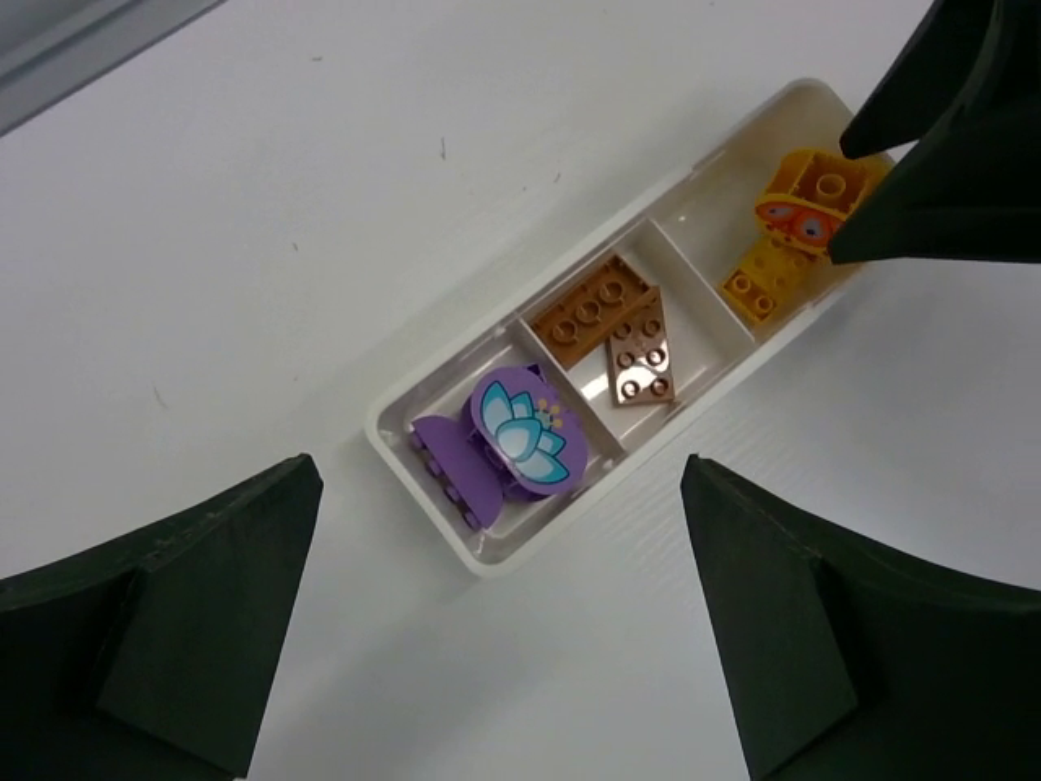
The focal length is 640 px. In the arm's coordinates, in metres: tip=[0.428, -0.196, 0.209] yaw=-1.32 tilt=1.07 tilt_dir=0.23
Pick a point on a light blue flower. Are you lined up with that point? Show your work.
Light blue flower: at (521, 431)
Where the gripper would land if it went straight down: (501, 495)
Error right in the picture ≈ 0.009 m
Error up in the picture ≈ 0.027 m
Picture right, in the arm's axes = (cos(yaw), sin(yaw)) = (cos(-1.32), sin(-1.32)) = (0.248, -0.969)
Picture up, in the arm's axes = (-sin(yaw), cos(yaw)) = (0.969, 0.248)
Move = error right × picture right + error up × picture up = 0.009 × (0.248, -0.969) + 0.027 × (0.969, 0.248) = (0.028, -0.002) m
Goal = tip + move = (0.428, -0.196) + (0.028, -0.002) = (0.456, -0.198) m
Length of the move = √(0.028² + (-0.002)²) = 0.028 m
Lined up (within 0.02 m)? 0.028 ≥ 0.02, so no
